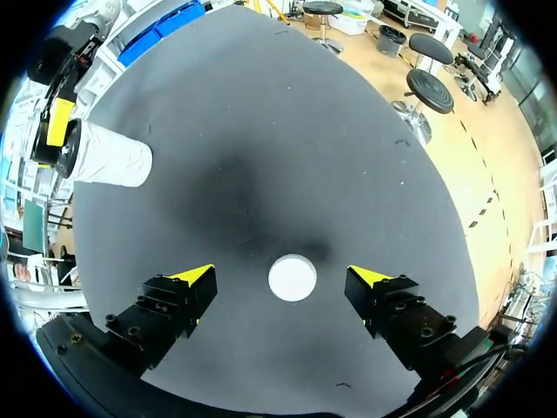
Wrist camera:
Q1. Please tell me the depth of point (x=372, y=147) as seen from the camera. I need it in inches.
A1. The camera is 6.4 in from point (x=372, y=147).

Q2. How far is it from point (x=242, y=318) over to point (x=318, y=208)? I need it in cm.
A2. Looks like 12.7 cm.

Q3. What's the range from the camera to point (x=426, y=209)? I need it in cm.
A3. Close to 14.3 cm.

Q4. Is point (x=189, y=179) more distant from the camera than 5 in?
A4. Yes.

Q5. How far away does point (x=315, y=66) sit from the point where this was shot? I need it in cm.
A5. Somewhere near 19.2 cm.

